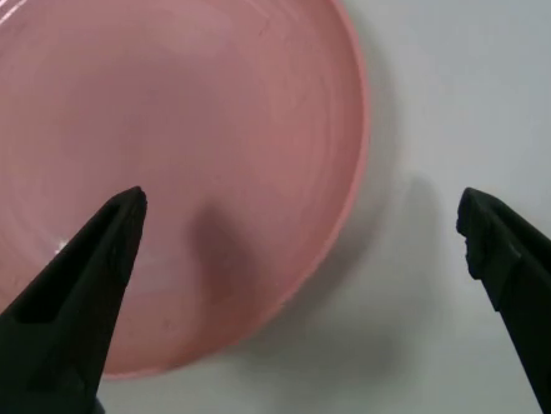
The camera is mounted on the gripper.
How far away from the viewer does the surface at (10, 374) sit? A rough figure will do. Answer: 0.06 m.
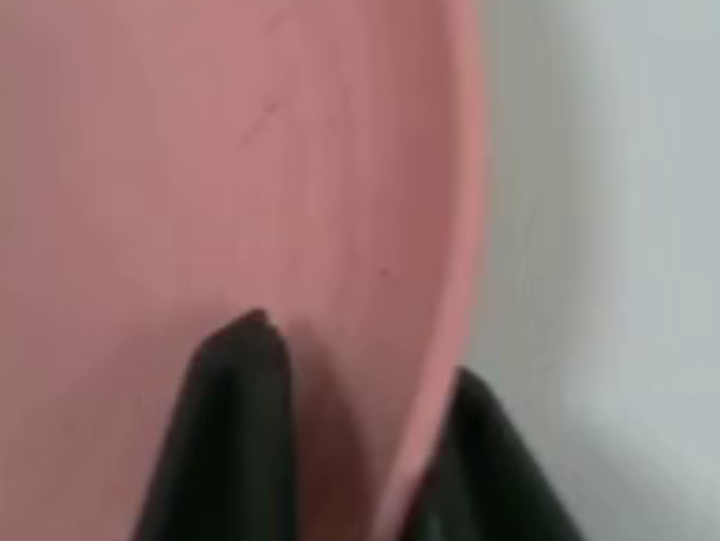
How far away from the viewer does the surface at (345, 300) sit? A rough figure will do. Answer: 0.13 m.
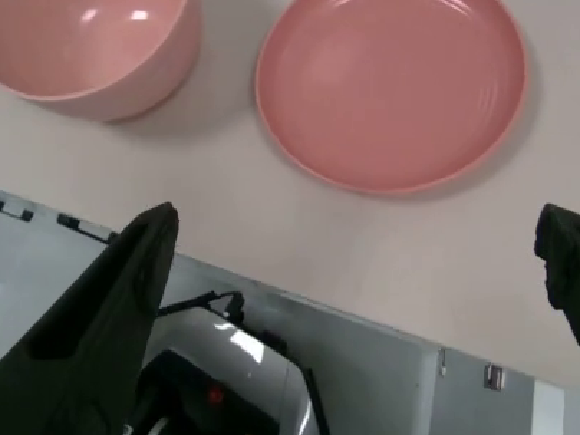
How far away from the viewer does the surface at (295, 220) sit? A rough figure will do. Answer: 0.30 m.
